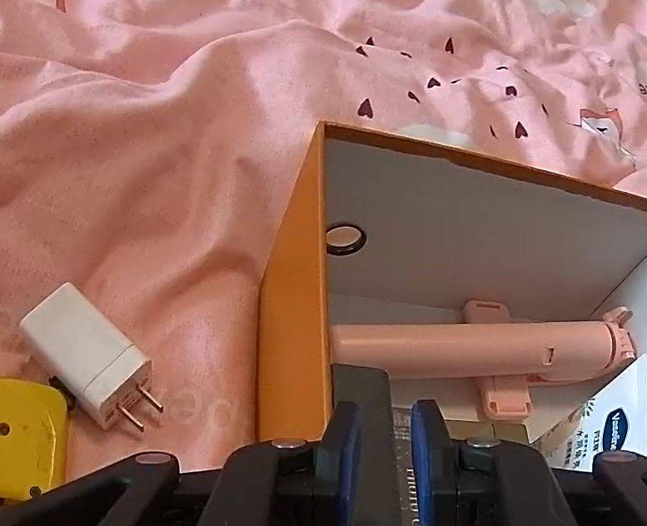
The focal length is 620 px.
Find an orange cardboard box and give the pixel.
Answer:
[294,313]

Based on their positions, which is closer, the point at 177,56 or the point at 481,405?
the point at 481,405

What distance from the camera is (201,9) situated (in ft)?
1.416

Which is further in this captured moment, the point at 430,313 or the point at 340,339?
the point at 430,313

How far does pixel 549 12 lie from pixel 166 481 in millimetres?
778

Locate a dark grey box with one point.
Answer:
(365, 396)

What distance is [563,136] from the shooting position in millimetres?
479

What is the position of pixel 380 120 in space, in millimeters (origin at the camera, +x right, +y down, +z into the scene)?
(35, -91, 390)

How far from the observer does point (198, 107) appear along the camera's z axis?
340mm

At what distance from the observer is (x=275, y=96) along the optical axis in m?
0.373

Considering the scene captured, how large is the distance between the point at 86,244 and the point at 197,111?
101mm

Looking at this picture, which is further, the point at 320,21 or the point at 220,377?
the point at 320,21

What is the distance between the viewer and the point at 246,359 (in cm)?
29.9

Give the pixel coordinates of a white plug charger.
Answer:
(86, 367)

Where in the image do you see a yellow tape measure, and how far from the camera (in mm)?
(7, 446), 227 mm

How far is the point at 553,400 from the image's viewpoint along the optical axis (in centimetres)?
33.9

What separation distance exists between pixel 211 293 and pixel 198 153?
8.0cm

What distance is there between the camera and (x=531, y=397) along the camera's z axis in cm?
33.6

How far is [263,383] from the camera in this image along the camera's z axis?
0.917ft

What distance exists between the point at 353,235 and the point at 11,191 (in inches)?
6.69

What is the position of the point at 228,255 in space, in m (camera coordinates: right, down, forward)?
(-0.049, -0.004, 0.320)
